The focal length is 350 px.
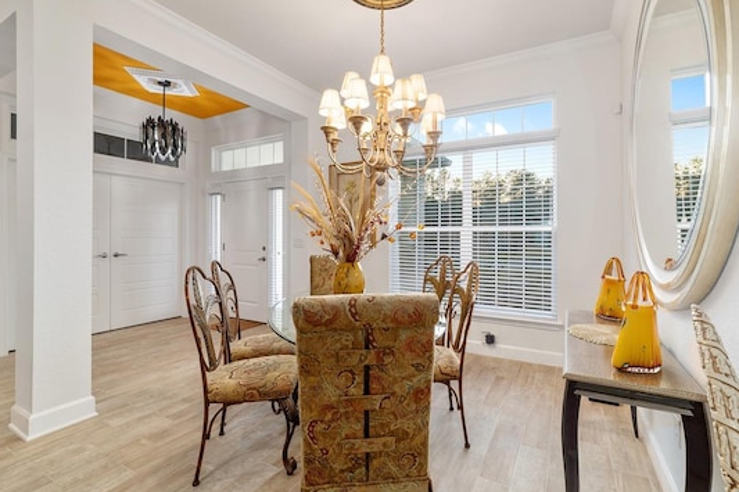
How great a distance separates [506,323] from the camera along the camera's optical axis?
328 cm

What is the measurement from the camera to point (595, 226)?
2.84 metres

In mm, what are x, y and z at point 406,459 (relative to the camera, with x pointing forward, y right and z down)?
(1154, 128, 694)

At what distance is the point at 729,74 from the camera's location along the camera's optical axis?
772 mm

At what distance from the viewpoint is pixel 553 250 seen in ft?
10.0

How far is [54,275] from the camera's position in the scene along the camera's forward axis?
2.29 m

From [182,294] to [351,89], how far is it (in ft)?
14.7

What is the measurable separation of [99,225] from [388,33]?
13.5ft

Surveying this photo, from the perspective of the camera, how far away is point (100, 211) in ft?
15.0

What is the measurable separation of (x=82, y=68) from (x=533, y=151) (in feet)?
11.3

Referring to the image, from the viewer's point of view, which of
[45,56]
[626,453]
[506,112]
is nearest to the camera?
[626,453]

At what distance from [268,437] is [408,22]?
10.2 feet

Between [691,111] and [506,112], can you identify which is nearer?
[691,111]

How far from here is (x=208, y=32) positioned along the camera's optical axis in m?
3.04

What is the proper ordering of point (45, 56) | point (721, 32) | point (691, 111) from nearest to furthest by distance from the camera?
point (721, 32)
point (691, 111)
point (45, 56)

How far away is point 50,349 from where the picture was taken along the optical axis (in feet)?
7.52

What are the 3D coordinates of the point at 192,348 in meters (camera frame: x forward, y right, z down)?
(3.89, -1.85, 1.07)

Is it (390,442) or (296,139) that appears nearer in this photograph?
(390,442)

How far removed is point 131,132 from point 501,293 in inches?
197

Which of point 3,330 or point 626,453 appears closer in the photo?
point 626,453

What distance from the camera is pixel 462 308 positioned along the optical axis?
1.97 metres

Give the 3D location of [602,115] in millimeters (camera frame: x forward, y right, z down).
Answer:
(2789, 1986, -1111)

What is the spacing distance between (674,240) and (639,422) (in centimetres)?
144
